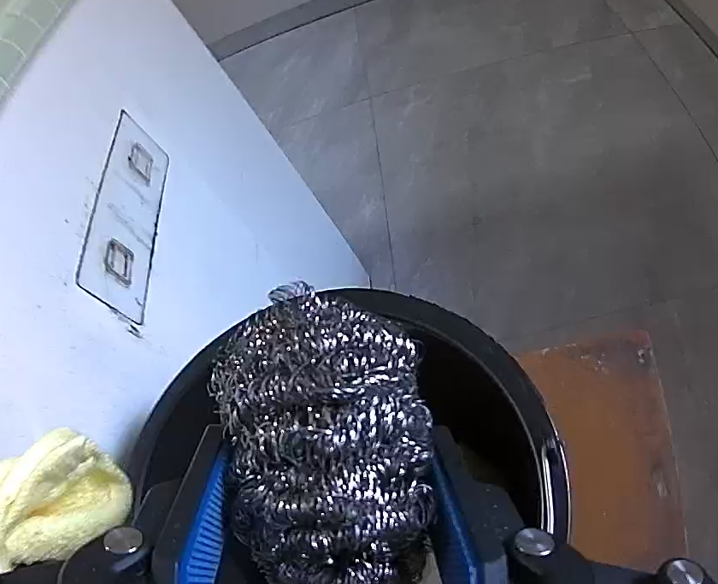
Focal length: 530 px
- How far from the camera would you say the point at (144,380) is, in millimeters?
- 376 mm.
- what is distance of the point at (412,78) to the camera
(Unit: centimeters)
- 137 cm.
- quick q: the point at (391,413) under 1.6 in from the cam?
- No.
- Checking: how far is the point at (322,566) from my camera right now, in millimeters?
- 85 mm.
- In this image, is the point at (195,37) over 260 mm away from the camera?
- Yes.
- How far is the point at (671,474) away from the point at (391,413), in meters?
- 0.44 m.
